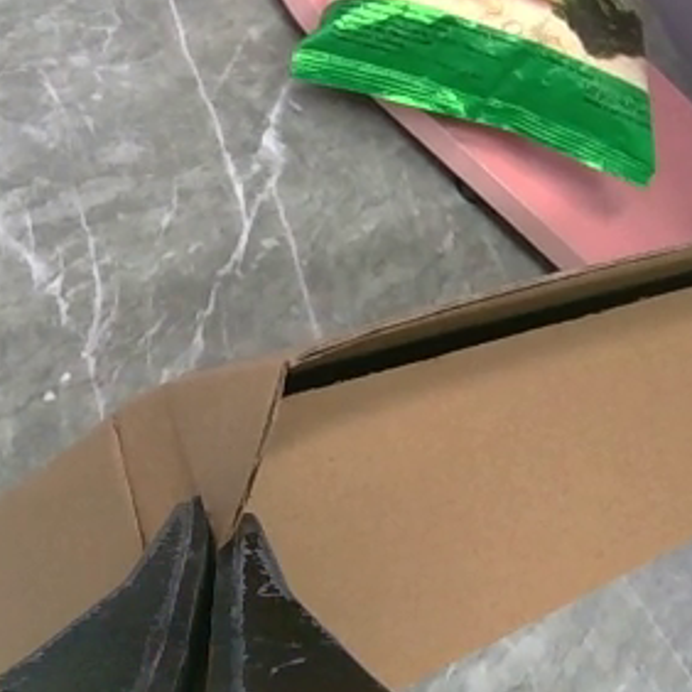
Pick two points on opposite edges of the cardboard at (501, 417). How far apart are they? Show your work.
True span ≈ 6.8 cm
Opposite edges: (470, 302), (554, 608)
Span in pixels = sqrt((554 - 470)^2 + (608 - 302)^2) = 317 px
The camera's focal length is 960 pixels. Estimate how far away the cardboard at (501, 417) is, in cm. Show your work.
Distance = focal length * true span / span in pixels = 960 * 6.8 / 317 = 20.6 cm
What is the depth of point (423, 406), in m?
0.195
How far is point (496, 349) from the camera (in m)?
0.207
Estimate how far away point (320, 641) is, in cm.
9.3
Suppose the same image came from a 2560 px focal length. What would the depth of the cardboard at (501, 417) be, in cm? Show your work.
Distance = focal length * true span / span in pixels = 2560 * 6.8 / 317 = 54.9 cm
